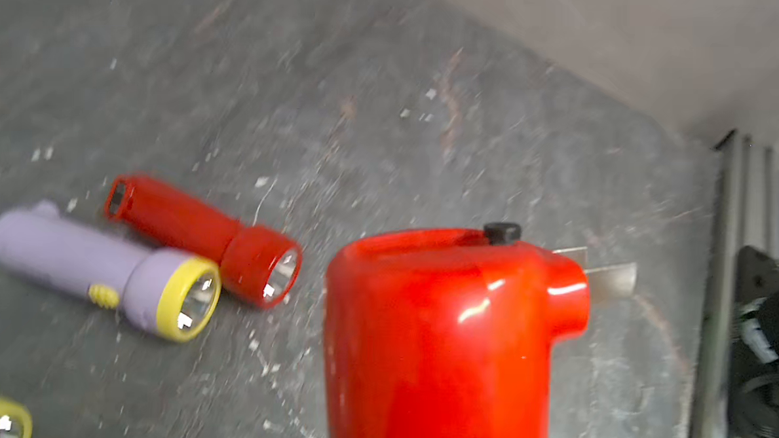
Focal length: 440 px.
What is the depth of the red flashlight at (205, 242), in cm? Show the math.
Real size ~ 13.0 cm
Endpoints: (106, 200), (295, 280)
Size in the image = sqrt((295 - 106)**2 + (280 - 200)**2) = 205 px
Distance from the camera = focal length * real size / size in the image = 440 * 13.0 / 205 = 27.9 cm
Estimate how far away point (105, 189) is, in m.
0.314
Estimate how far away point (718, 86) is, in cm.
56.5
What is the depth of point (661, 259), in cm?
41.3
